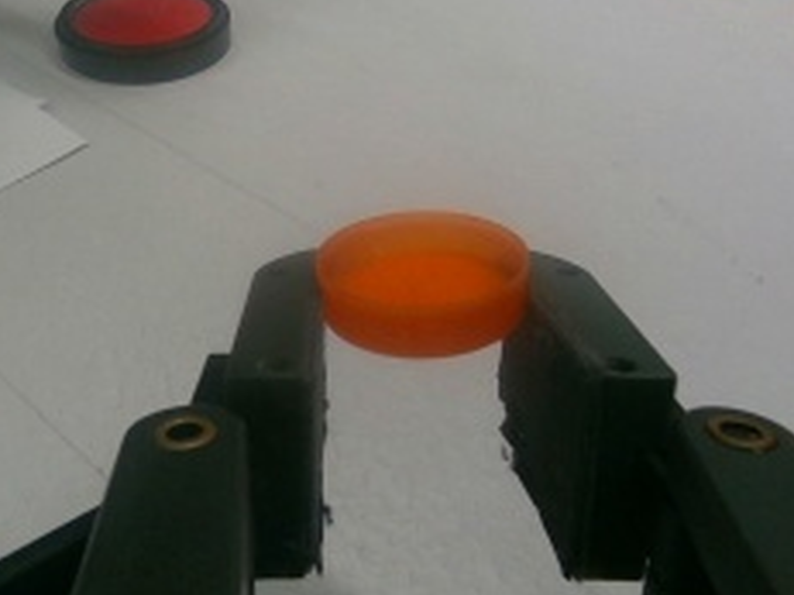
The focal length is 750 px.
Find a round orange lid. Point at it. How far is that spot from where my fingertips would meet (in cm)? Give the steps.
Where the fingertips would meet: at (408, 314), depth ≈ 11.2 cm
Round orange lid: at (417, 269), depth ≈ 10.4 cm
Ahead = object depth - fingertip depth = 10.4 - 11.2 = -0.8 cm
Right of the fingertips ≈ 0.1 cm
Down from the fingertips ≈ -0.7 cm
Total distance = sqrt(ahead^2 + right^2 + down^2) = sqrt((-0.8)^2 + 0.1^2 + (-0.7)^2) = 1.1 cm
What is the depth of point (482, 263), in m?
0.103
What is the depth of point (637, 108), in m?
0.280
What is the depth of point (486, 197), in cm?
23.8
